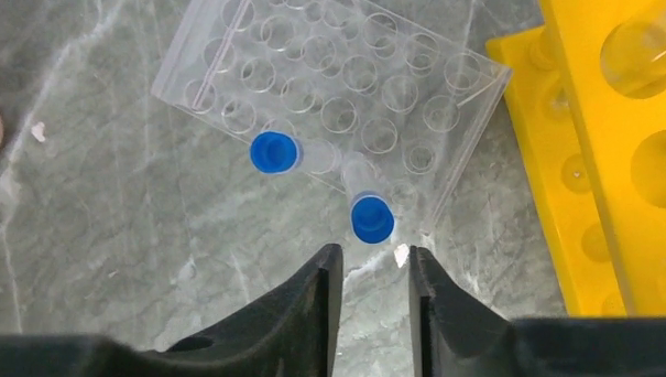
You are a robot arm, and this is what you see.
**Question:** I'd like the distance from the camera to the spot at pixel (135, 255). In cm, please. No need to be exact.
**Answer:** The spot at pixel (135, 255) sits about 25cm away.

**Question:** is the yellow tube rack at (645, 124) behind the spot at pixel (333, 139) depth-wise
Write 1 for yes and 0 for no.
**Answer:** 0

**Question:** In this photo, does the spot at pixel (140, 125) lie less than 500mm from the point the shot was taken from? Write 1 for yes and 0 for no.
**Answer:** 1

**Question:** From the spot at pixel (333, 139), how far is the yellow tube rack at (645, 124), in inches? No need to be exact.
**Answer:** Looks like 5in.

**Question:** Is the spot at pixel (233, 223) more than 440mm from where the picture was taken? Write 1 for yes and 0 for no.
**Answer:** 0

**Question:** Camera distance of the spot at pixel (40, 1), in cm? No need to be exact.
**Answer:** Approximately 26cm.

